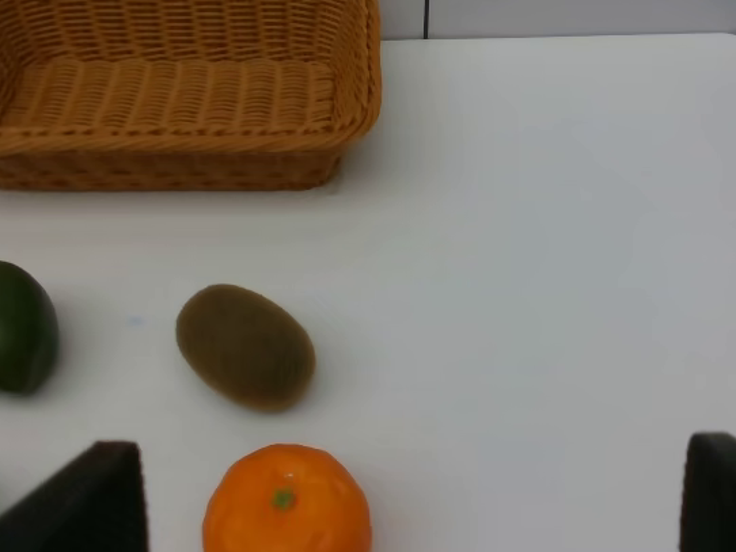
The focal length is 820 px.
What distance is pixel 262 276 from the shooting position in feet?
1.64

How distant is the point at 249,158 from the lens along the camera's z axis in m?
0.50

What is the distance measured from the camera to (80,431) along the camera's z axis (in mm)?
430

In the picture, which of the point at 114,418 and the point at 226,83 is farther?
the point at 226,83

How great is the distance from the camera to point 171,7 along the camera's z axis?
0.62 m

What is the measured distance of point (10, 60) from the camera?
624 mm

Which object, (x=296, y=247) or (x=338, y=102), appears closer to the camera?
(x=296, y=247)

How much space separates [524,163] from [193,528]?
0.32 metres

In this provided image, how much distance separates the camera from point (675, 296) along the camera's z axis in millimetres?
480

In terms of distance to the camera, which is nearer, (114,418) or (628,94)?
(114,418)

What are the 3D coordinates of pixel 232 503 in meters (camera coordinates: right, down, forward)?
(-0.056, 0.095, 0.349)

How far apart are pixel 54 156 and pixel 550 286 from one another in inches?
12.01

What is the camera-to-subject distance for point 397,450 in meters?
0.42

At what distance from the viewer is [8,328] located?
1.384ft

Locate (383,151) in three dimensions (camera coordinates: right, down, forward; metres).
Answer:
(0.011, -0.087, 0.573)

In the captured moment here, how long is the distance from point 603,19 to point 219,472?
465mm

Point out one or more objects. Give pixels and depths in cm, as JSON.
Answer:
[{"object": "orange-tan basket", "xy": [160, 90], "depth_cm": 62.1}, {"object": "kiwi", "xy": [245, 345], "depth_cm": 41.7}, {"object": "orange", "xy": [288, 521], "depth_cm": 34.0}]

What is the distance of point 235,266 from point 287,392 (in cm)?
11.5
